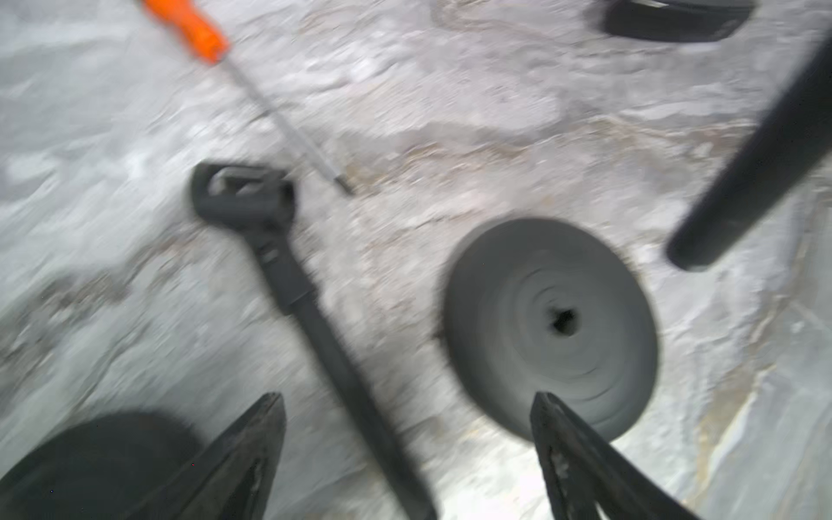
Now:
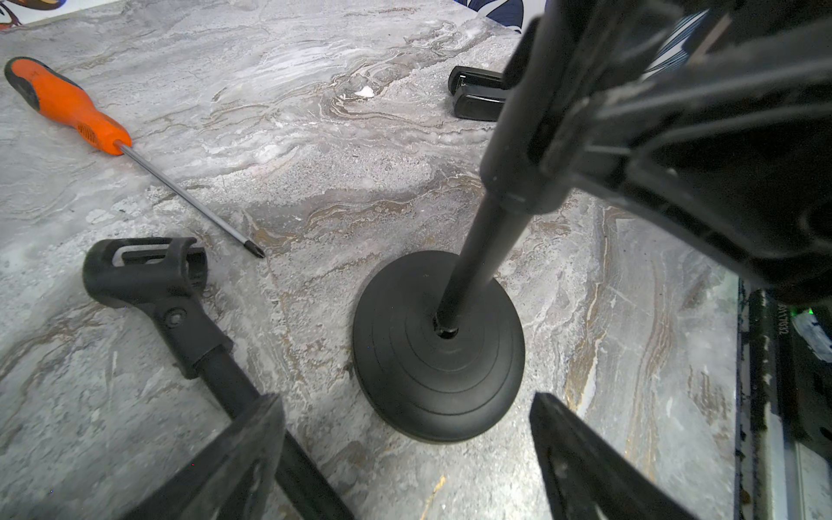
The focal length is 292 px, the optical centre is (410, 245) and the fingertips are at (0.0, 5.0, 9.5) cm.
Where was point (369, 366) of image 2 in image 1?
[461, 339]
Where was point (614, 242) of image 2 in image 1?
[819, 242]
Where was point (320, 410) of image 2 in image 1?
[403, 374]
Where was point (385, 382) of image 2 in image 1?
[476, 360]
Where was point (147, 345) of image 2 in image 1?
[246, 270]
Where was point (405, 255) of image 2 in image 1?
[513, 218]
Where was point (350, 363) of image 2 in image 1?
[440, 330]
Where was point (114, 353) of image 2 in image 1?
[218, 273]
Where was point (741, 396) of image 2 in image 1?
out of view
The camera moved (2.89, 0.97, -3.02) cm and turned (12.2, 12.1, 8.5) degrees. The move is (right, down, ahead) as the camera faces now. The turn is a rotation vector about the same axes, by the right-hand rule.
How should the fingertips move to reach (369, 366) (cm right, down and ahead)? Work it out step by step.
Same point in image 1: (461, 339)
Lens distortion: small
Corrected for the turn = (461, 339) rotated by (-12.2, -12.1, -8.5) degrees = (420, 406)
Parallax in x = 420 - 369 = 51 px
Pixels from centre = 420 - 410 = 10 px
Depth = (focal length * move right - pixels from centre * move ahead) / parallax = (292 * 2.89 - 10 * (-3.02)) / 51 = (843.88 - (-30.2)) / 51 = 874.08 / 51 = 17.1 cm
Right of the camera ~ -2.4 cm
Down from the camera ~ 6.6 cm
Offset = (right, down, depth) - fingertips = (-2.4, 6.6, 17.1) - (0.0, 5.0, 9.5) = (-2.4, 1.6, 7.6) cm
Between the fingers? no
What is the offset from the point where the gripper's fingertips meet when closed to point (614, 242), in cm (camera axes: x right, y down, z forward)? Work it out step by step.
Same point in image 1: (819, 242)
Lens distortion: small
Corrected for the turn = (819, 242) rotated by (-12.2, -12.1, -8.5) degrees = (677, 255)
Parallax in x = 677 - 614 = 63 px
Pixels from centre = 677 - 410 = 267 px
Depth = (focal length * move right - pixels from centre * move ahead) / parallax = (292 * 2.89 - 267 * (-3.02)) / 63 = (843.88 - (-806.34)) / 63 = 1650.22 / 63 = 26.2 cm
Right of the camera = (x - centre x) * depth / focal length = (614 - 410) * 26.2 / 292 = 18.3 cm
Down from the camera = (y - centre y) * depth / focal length = (242 - 245) * 26.2 / 292 = -0.3 cm
Offset = (right, down, depth) - fingertips = (18.3, -0.3, 26.2) - (0.0, 5.0, 9.5) = (18.3, -5.3, 16.7) cm
Between the fingers? no
